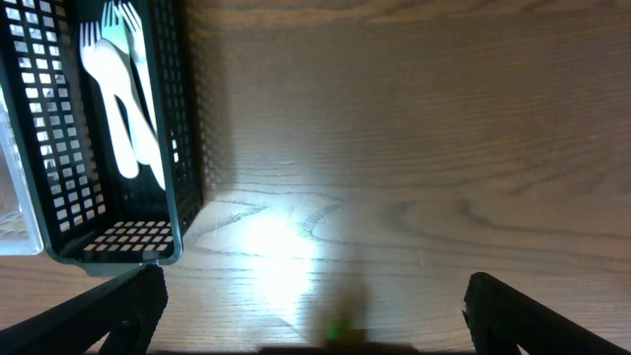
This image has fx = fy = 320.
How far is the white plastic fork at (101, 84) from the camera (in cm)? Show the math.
Physical size ≈ 15.7 cm
Opposite edges: (84, 24), (128, 177)
Size in the image = √((128 - 84)² + (177 - 24)²) = 159 px
Depth = focal length × physical size / size in the image = 320 × 15.7 / 159 = 31.6 cm
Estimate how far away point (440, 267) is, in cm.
36.2
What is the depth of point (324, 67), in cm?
31.5
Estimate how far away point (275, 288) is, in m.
0.382
